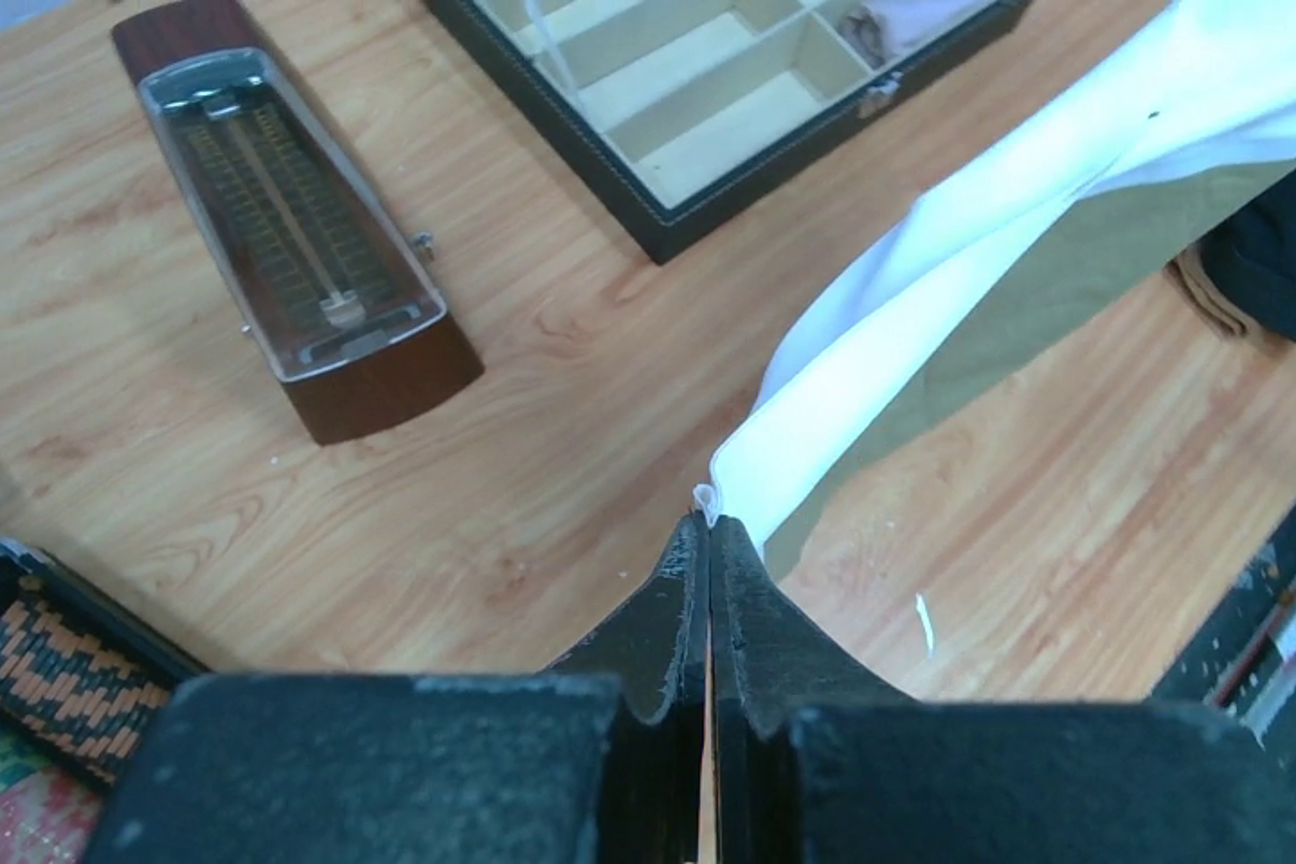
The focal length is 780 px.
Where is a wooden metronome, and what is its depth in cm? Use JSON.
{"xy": [368, 350], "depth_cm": 34.1}
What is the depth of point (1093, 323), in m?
0.488
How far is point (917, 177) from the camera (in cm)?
50.4
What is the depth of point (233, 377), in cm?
39.8
